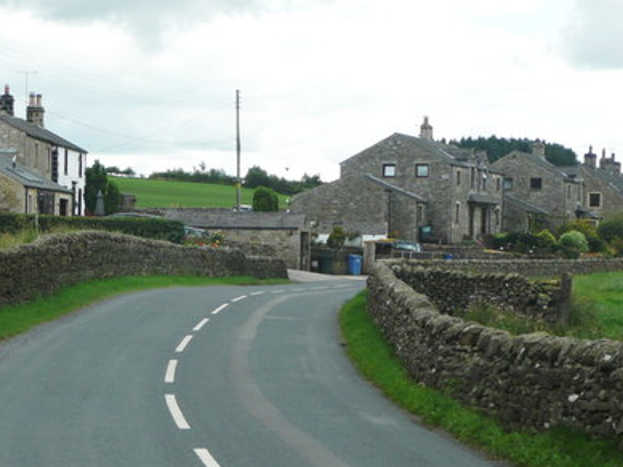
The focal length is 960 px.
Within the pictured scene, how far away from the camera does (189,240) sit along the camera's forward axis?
5541cm

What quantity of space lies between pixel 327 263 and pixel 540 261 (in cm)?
2014

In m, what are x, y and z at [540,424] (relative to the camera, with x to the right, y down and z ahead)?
(2.73, 2.29, 11.63)

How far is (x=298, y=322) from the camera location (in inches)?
1050

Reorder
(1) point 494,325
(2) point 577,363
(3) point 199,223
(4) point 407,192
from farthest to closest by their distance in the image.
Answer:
(4) point 407,192
(3) point 199,223
(1) point 494,325
(2) point 577,363

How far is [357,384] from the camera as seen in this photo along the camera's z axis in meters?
16.8

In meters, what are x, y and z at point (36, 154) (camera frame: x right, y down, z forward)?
(-19.49, -5.63, 67.14)

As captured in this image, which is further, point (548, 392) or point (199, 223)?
point (199, 223)

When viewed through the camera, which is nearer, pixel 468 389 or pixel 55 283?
pixel 468 389

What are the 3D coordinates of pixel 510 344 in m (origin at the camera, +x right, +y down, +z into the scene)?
(2.61, 1.47, 12.83)

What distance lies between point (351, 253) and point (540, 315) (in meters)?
41.2

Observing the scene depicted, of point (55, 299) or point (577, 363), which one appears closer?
point (577, 363)

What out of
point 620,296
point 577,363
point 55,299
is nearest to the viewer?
point 577,363

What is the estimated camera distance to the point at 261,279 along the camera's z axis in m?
50.9

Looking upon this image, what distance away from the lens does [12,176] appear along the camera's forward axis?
53583 millimetres

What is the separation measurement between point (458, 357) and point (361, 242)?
5849 centimetres

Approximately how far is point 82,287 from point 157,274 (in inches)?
365

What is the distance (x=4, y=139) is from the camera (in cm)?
6554

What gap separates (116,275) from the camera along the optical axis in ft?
116

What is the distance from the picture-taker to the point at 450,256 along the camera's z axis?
62.4 metres

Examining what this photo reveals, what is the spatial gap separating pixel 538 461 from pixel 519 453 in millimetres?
453

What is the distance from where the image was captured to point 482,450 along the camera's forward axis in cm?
1180

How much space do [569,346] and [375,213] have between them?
6428cm
